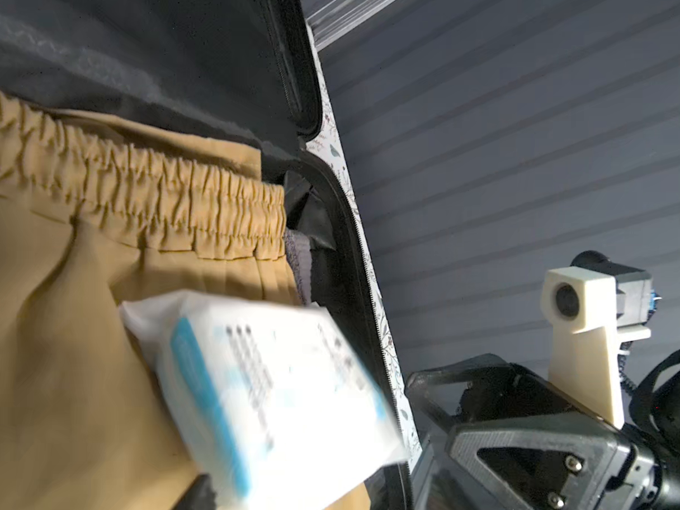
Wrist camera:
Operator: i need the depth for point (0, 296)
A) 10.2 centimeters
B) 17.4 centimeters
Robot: A
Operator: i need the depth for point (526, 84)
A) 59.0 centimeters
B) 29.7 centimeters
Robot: A
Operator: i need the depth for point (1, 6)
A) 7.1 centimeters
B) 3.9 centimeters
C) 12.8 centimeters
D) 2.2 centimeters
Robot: C
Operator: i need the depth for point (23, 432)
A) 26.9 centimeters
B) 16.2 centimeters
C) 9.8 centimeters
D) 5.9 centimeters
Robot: C
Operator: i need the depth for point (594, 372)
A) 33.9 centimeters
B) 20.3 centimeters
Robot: B
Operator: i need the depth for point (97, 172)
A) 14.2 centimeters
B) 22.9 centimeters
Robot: A
